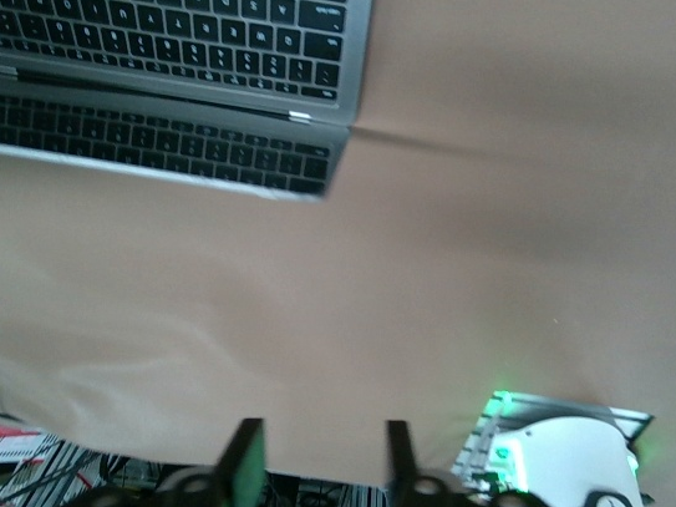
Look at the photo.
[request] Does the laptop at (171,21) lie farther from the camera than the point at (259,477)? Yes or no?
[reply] yes
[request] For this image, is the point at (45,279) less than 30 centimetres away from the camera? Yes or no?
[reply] no
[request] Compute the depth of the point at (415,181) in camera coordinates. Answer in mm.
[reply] roughly 398 millimetres
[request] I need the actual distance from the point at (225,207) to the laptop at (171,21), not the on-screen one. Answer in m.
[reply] roughly 0.153 metres
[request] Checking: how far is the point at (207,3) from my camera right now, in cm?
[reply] roughly 32.6 centimetres
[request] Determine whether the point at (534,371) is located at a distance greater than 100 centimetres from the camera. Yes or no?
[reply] no
